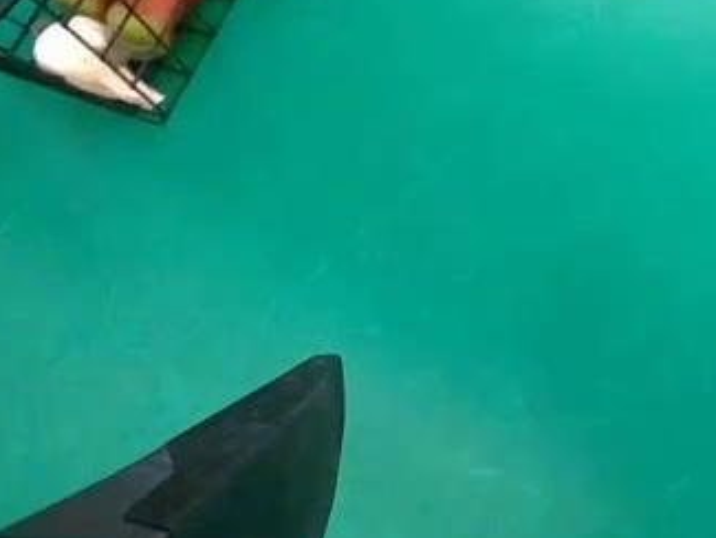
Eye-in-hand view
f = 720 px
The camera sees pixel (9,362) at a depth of 42 cm.
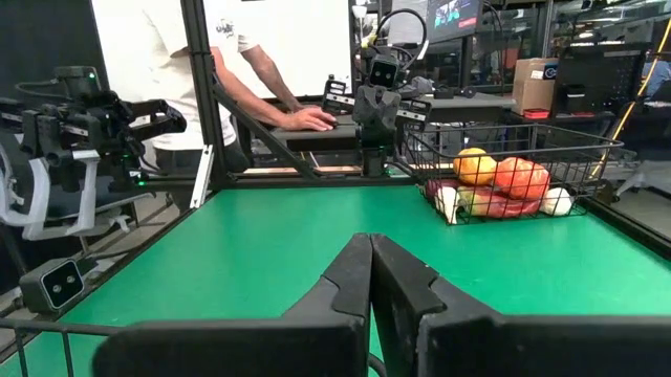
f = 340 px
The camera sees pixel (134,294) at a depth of 41 cm.
